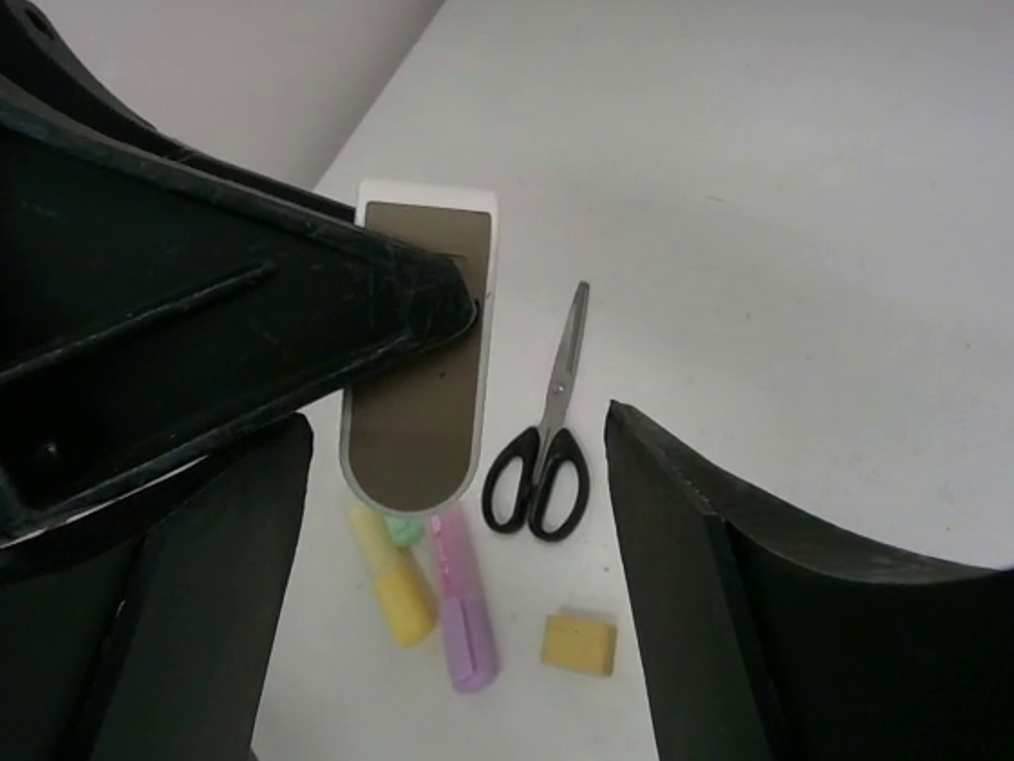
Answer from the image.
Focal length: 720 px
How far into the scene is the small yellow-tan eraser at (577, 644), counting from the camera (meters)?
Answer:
Around 0.330 m.
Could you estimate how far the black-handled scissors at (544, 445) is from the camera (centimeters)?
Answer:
Somewhere near 39.9 cm.
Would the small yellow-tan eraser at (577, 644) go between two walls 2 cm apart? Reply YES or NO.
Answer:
NO
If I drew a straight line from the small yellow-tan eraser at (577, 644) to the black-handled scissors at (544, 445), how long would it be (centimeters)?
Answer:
Roughly 10.7 cm in a straight line.
